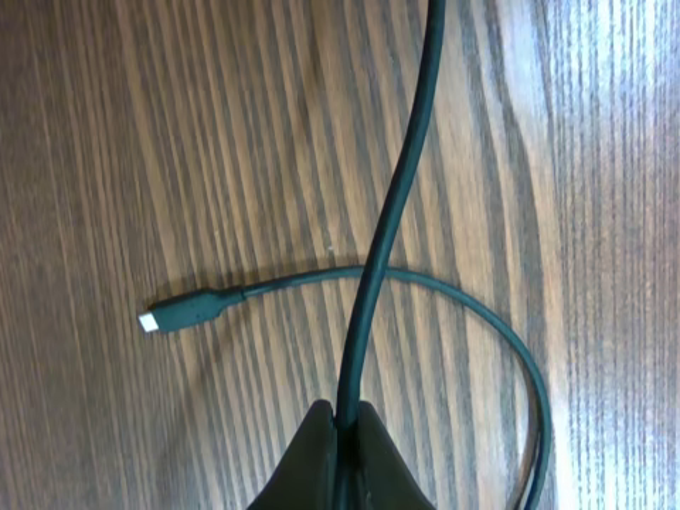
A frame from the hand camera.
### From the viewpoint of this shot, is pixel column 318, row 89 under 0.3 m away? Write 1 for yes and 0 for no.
1

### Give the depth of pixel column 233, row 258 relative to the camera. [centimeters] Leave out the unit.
17.3

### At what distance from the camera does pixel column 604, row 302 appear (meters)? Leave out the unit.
0.174

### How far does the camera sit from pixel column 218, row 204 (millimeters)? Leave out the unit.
170

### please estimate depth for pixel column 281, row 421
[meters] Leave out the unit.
0.182

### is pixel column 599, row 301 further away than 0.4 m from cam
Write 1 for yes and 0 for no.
0

